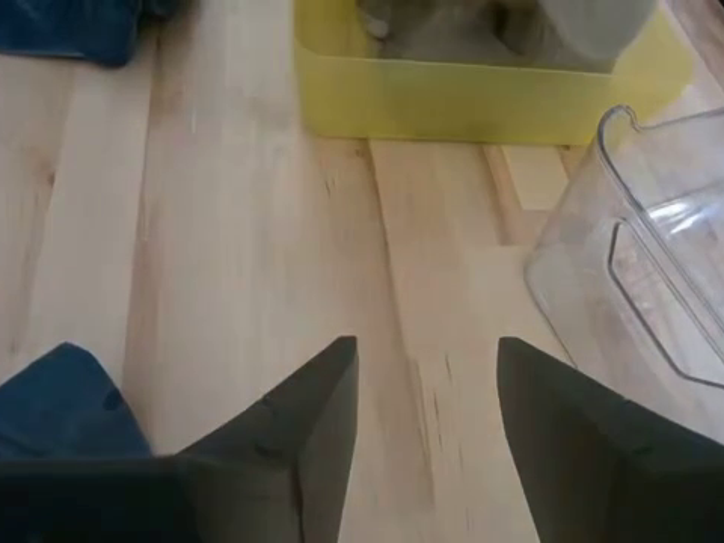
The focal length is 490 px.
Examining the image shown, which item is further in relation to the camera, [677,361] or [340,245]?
[340,245]

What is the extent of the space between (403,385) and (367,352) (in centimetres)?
2.5

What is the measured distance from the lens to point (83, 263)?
0.262 metres

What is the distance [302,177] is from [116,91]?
0.440ft

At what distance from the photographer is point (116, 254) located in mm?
267

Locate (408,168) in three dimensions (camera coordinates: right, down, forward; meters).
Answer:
(0.030, -0.067, 0.318)

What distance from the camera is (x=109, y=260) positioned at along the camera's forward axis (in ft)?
0.866

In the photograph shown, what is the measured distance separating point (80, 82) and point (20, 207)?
0.099 m

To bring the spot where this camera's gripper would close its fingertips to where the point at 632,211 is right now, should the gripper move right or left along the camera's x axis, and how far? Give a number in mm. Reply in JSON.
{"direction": "right", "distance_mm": 91}

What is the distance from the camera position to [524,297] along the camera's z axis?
0.920 ft

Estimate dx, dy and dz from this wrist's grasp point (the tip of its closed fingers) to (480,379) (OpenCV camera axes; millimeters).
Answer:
(45, 37, 145)

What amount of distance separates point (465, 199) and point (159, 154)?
189 mm

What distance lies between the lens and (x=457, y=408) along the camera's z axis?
0.804 feet

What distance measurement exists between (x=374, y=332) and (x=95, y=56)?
0.255 meters

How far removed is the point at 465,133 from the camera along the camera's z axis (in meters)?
0.326

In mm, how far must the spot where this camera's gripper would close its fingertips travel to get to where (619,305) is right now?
143

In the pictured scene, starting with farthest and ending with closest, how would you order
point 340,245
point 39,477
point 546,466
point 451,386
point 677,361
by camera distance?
1. point 340,245
2. point 451,386
3. point 677,361
4. point 546,466
5. point 39,477

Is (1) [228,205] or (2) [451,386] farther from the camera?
(1) [228,205]

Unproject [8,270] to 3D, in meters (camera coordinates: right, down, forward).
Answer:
(-0.177, 0.000, 0.256)

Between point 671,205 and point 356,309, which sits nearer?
point 356,309

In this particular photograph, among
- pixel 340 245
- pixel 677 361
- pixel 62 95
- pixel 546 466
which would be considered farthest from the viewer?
pixel 62 95

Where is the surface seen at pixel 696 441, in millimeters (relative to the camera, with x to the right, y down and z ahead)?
(44, 22, 62)

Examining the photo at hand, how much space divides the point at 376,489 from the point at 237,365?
0.290ft

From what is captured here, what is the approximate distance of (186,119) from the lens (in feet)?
1.038

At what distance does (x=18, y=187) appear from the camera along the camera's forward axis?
27.9 centimetres

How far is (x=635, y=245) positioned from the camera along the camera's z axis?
19.2cm

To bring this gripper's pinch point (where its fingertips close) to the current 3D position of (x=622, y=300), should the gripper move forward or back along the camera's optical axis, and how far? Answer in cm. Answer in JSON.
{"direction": "forward", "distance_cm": 10.0}
